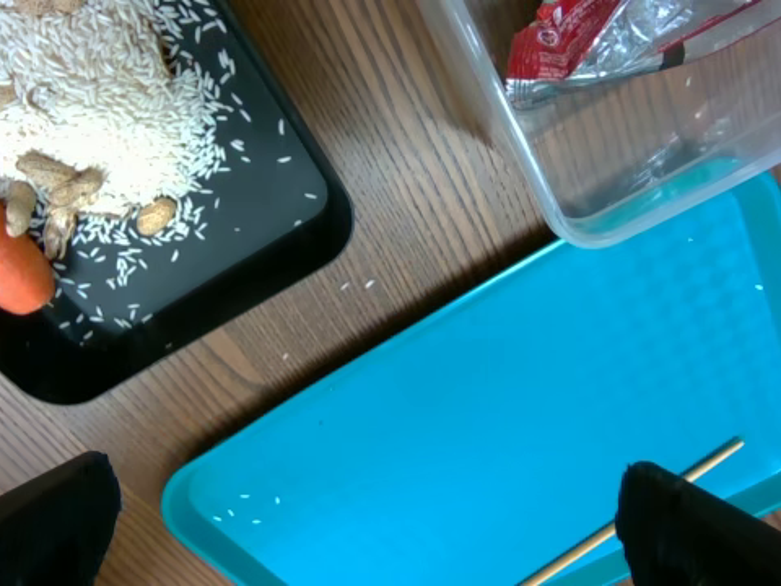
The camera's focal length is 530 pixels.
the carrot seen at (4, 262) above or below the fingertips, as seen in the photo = above
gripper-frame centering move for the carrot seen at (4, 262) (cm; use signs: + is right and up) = (-17, -2)
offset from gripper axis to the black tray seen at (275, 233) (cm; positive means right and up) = (-5, -2)
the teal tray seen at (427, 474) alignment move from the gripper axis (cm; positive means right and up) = (4, -20)
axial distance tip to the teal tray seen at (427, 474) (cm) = 20
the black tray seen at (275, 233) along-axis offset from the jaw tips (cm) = 19
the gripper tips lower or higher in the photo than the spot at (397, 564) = higher
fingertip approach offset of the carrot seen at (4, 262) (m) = 0.15
